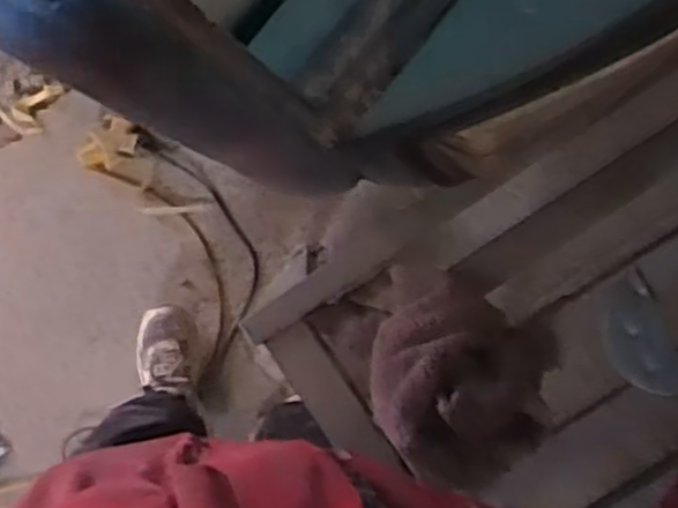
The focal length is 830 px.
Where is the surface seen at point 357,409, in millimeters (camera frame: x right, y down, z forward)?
(18, 151, 808)

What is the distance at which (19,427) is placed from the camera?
1.59 m

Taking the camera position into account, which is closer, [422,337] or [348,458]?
[348,458]

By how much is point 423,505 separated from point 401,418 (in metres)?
0.28

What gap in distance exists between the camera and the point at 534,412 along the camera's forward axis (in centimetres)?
74.9

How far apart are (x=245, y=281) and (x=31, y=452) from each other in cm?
51.4

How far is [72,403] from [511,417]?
1076mm

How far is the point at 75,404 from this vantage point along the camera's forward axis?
1.59 m

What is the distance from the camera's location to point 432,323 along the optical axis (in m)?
0.73

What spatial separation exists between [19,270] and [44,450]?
13.29 inches

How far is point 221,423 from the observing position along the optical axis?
155.3 centimetres

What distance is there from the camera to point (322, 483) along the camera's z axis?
0.43 meters

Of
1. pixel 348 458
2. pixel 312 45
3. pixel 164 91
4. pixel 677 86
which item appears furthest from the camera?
pixel 677 86

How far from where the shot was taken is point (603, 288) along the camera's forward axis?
79.7 cm

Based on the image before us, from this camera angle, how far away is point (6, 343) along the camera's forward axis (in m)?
1.57

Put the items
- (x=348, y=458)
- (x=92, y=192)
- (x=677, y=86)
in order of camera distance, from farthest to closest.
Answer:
(x=92, y=192) → (x=677, y=86) → (x=348, y=458)

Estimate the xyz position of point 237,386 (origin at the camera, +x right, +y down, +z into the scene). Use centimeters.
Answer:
(-18.5, 24.2, 153.6)

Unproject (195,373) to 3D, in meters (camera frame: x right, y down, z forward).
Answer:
(-0.258, 0.216, 1.525)

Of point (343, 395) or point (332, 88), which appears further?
point (343, 395)

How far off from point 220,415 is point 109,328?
0.857 feet

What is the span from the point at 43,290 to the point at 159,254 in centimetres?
22.9

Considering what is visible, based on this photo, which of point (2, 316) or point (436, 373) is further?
point (2, 316)

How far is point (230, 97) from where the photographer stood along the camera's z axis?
32.9 centimetres
